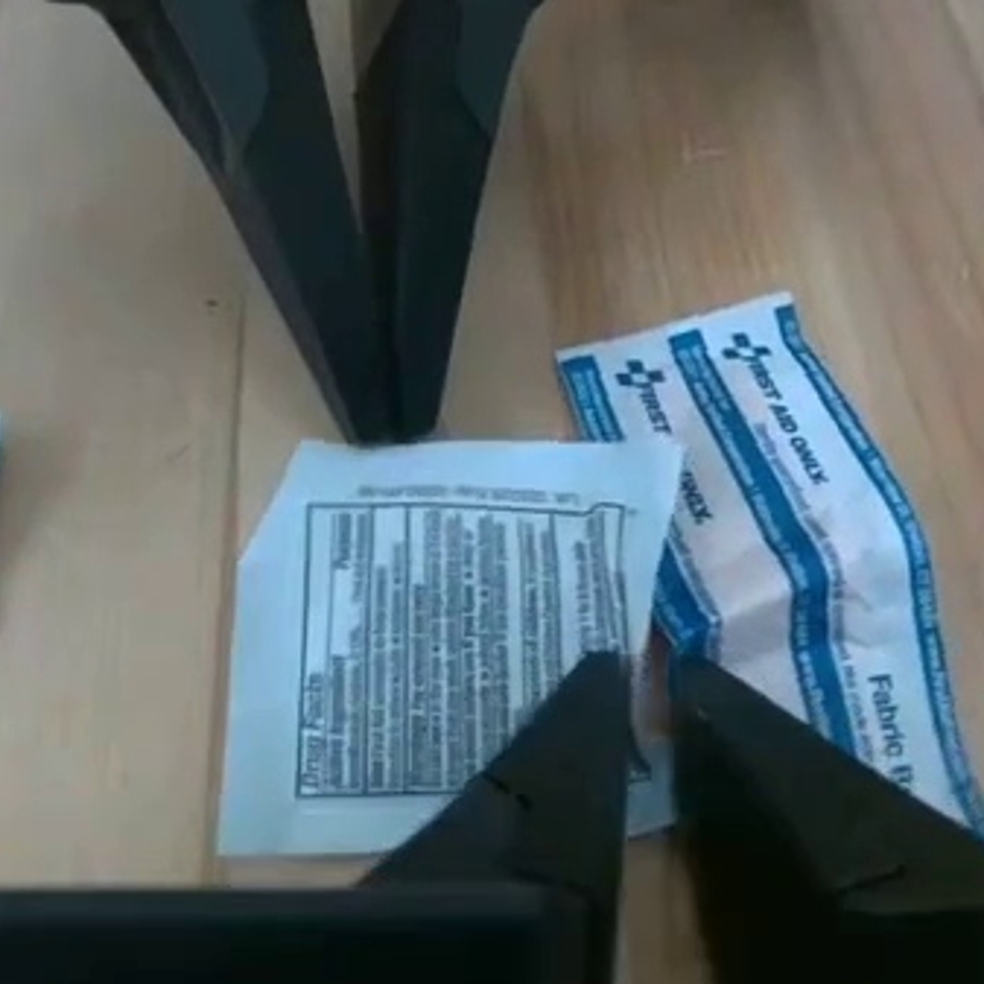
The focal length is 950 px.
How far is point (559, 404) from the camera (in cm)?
12.8
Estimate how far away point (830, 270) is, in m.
0.139
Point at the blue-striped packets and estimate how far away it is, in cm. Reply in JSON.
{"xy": [816, 556], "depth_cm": 12.0}
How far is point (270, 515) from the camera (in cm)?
12.0
